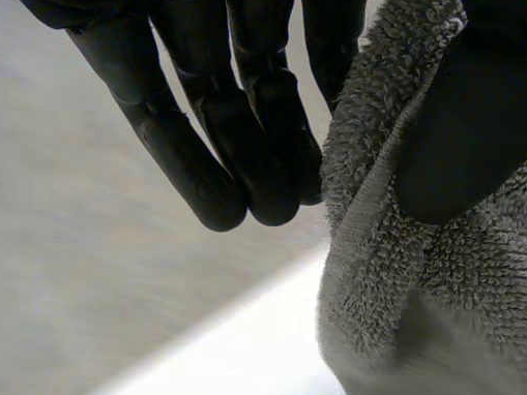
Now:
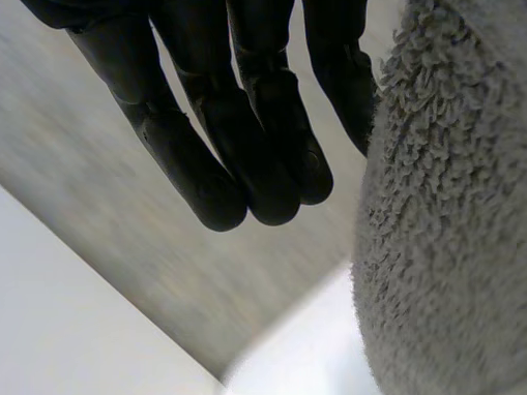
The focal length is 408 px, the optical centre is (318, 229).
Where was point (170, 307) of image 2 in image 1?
out of view
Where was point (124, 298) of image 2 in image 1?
out of view
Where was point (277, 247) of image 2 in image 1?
[104, 306]
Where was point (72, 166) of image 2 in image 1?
out of view
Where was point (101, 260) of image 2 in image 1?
out of view
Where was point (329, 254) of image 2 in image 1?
[164, 320]
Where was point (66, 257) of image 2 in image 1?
out of view
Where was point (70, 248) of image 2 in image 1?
out of view
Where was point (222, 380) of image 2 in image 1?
out of view
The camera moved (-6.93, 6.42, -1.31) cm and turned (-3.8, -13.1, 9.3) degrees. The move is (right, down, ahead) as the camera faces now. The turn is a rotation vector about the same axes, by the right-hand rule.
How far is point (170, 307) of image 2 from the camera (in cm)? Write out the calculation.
Same point in image 1: out of view, so can't triangulate
Depth ≈ 53.1 cm
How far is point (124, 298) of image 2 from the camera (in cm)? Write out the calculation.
Same point in image 1: out of view, so can't triangulate
Depth ≈ 51.8 cm
